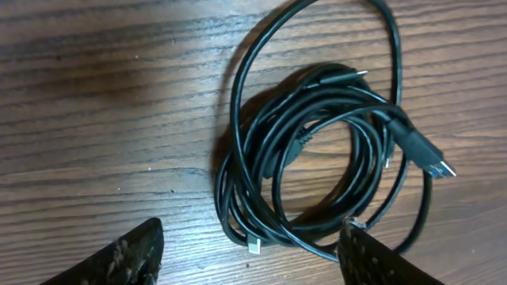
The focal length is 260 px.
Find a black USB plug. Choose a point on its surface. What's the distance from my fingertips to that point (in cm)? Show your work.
Where the fingertips would meet: at (251, 233), depth ≈ 9.5 cm
Black USB plug: at (421, 151), depth ≈ 14.9 cm
Ahead = object depth - fingertip depth = 14.9 - 9.5 = 5.4 cm
Right of the fingertips ≈ 9.8 cm
Down from the fingertips ≈ -2.9 cm
Total distance = sqrt(ahead^2 + right^2 + down^2) = sqrt(5.4^2 + 9.8^2 + (-2.9)^2) = 11.6 cm
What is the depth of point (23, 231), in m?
0.133
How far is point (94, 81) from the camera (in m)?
0.119
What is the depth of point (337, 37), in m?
0.147
